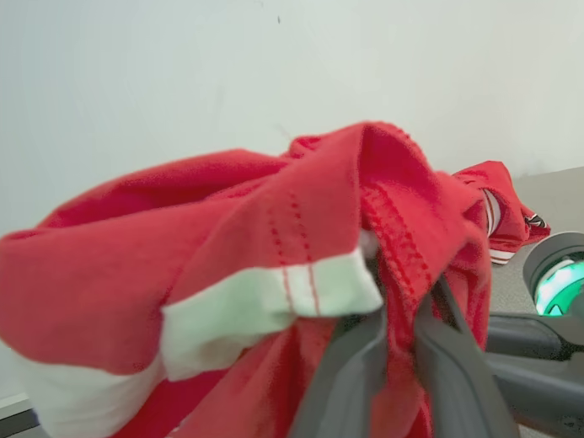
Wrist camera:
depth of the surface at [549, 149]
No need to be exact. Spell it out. One hundred seventeen centimetres
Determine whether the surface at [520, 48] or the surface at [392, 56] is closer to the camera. The surface at [392, 56]
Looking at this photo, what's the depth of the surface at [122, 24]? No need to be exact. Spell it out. Fifty-three centimetres
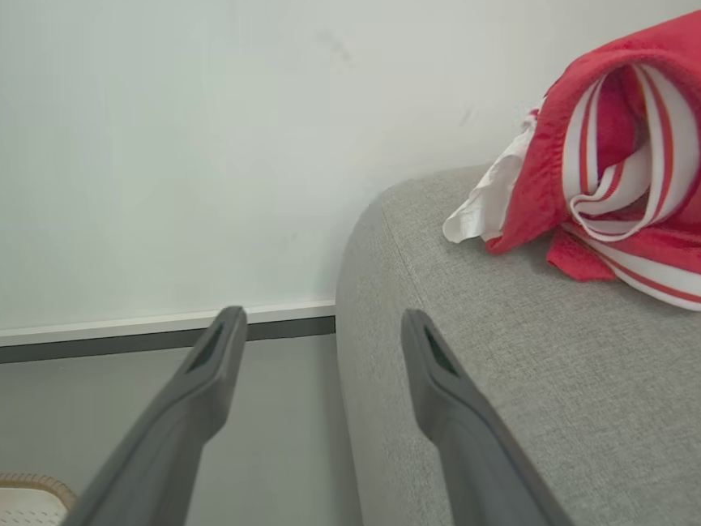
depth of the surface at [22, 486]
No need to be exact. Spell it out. Thirty-one centimetres
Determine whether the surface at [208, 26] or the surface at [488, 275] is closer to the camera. The surface at [488, 275]
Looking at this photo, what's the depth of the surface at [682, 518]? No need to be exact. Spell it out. Thirteen centimetres
